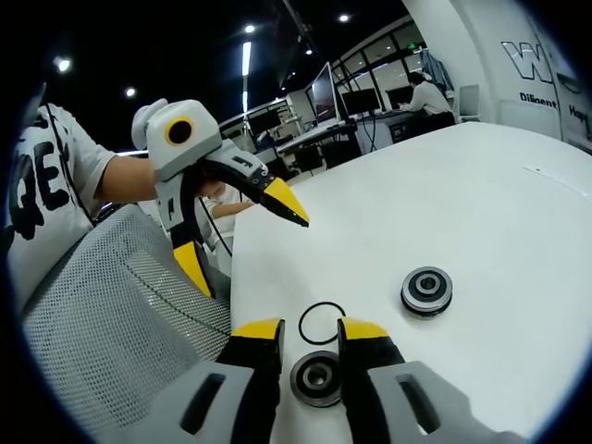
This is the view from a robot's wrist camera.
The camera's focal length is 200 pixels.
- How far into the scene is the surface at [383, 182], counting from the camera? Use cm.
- The z-distance from the camera to the surface at [383, 182] is 35.1 centimetres.
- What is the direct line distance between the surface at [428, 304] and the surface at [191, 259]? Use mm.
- Taking depth into account, the surface at [428, 304] and the surface at [191, 259] are 177 millimetres apart.
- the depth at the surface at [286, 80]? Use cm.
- The estimated depth of the surface at [286, 80] from the camera is 73.1 centimetres.
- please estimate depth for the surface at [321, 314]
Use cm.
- Measured from the camera, the surface at [321, 314] is 16.3 centimetres away.
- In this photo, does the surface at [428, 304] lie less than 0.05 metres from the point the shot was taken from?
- No.
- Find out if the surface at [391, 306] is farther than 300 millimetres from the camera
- No.
